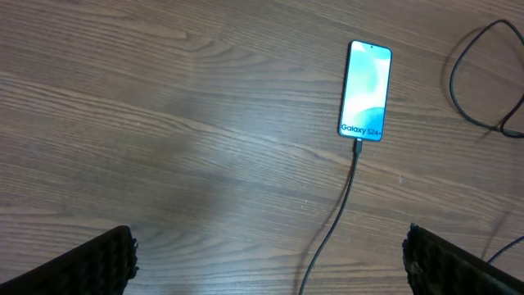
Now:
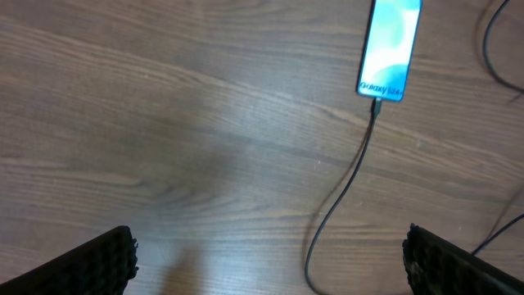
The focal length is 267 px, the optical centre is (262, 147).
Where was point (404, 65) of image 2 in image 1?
[381, 108]
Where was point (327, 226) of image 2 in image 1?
[317, 265]
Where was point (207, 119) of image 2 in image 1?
[197, 162]
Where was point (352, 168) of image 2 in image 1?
[338, 206]
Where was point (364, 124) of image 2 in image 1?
[347, 163]
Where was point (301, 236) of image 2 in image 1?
[292, 276]
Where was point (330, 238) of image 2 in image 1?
[320, 277]
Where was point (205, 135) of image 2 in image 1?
[195, 178]
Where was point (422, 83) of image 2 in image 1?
[399, 123]
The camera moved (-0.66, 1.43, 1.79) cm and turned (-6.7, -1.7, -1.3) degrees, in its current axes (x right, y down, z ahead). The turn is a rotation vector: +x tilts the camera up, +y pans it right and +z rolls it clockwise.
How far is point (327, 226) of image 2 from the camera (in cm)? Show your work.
Same point in image 1: (317, 265)
Lens distortion: small
Without the rotation = (317, 265) rotated by (6.7, 1.7, 1.3) degrees = (320, 231)
Parallax in x = 320 − 327 = -7 px, too small to triangulate
Depth by eye ≈ 41.8 cm
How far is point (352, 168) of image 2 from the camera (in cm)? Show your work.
Same point in image 1: (338, 206)
Lens distortion: small
Without the rotation = (338, 206) rotated by (6.7, 1.7, 1.3) degrees = (344, 176)
Parallax in x = 344 − 352 = -8 px, too small to triangulate
Depth by eye ≈ 41.4 cm
